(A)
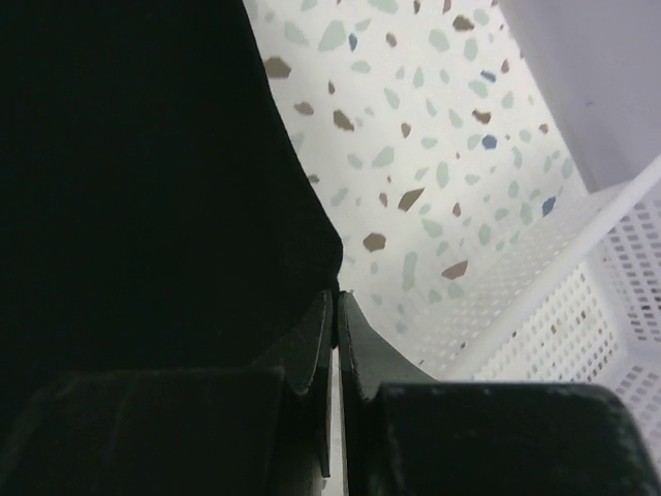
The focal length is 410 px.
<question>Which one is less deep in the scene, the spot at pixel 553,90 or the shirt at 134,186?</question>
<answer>The shirt at 134,186 sits closer.</answer>
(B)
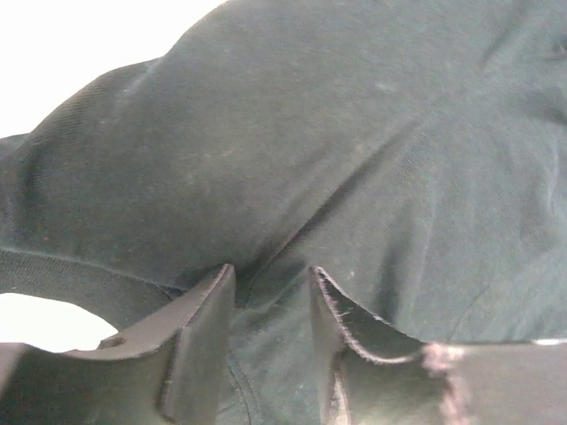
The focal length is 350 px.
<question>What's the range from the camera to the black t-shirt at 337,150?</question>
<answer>Around 5.9 in.</answer>
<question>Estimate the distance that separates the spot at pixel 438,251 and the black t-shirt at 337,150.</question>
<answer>That's roughly 3.6 in.</answer>
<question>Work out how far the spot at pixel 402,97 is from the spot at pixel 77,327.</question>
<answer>6.6 in</answer>
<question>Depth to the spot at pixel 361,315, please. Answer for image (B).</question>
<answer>It's roughly 3.6 in from the lens.</answer>
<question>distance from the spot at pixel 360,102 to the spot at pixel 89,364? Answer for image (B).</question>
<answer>Around 5.4 in.</answer>
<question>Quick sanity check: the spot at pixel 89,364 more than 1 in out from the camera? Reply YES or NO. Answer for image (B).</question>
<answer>YES</answer>
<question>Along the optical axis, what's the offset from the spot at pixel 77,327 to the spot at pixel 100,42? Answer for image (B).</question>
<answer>That's about -1.2 in.</answer>
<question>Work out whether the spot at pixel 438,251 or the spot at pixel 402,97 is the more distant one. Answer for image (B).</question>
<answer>The spot at pixel 438,251.</answer>
